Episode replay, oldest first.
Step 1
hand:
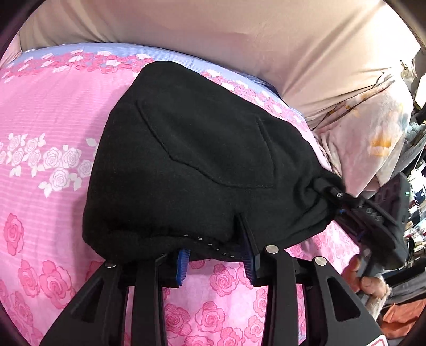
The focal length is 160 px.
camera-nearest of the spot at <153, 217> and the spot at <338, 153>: the spot at <153, 217>
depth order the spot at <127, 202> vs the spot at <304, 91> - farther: the spot at <304, 91>
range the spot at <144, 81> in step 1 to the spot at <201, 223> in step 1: 15.8 centimeters
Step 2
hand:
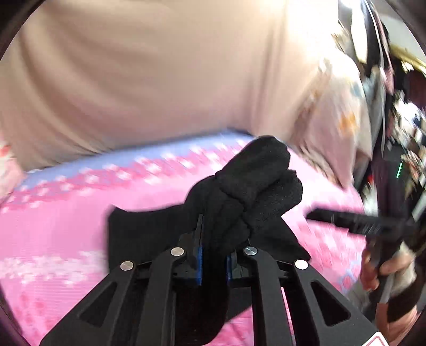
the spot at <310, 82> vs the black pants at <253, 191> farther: the spot at <310, 82>
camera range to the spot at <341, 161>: 54.5 centimeters
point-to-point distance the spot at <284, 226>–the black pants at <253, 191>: 26.0 centimeters
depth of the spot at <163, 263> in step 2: 6.8 centimeters
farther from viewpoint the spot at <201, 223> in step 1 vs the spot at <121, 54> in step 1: the spot at <121, 54> in step 1
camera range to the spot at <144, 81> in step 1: 14.8 centimeters
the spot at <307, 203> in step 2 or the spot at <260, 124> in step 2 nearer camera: the spot at <307, 203> in step 2
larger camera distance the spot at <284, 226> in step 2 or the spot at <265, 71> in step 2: the spot at <265, 71> in step 2
